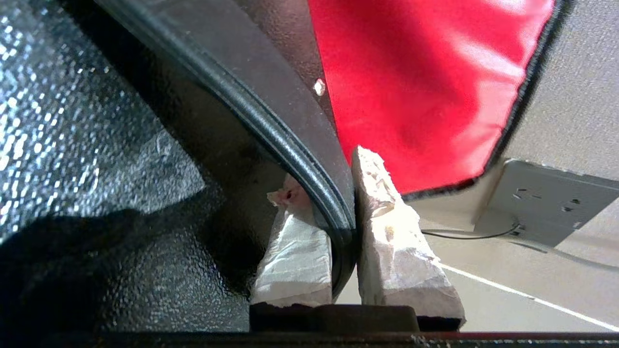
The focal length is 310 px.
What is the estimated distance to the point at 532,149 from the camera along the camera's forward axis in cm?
27.4

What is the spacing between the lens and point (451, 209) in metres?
0.41

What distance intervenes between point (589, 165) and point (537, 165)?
0.117ft

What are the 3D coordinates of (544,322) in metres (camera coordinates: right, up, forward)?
(0.416, -0.264, 0.549)

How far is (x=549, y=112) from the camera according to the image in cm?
23.7

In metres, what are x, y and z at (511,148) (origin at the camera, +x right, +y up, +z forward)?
(0.183, 0.025, 0.282)

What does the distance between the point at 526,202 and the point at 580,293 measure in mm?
283

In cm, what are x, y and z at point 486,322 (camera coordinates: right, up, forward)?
(33.1, -27.9, 58.5)

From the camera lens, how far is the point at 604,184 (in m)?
0.27

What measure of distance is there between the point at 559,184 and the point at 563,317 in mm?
406

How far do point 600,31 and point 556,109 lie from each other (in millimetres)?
64

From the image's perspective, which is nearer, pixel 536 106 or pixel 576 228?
pixel 536 106

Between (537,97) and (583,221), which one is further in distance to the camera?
(583,221)

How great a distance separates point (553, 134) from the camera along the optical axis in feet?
0.82

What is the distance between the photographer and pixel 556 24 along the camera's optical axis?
185mm

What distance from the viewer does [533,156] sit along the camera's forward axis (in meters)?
0.28

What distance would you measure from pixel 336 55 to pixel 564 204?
11.10 inches

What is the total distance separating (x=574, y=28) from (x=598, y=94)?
0.186 feet

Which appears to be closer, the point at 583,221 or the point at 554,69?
the point at 554,69

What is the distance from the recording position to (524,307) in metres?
0.57

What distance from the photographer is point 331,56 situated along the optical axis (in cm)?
20.2
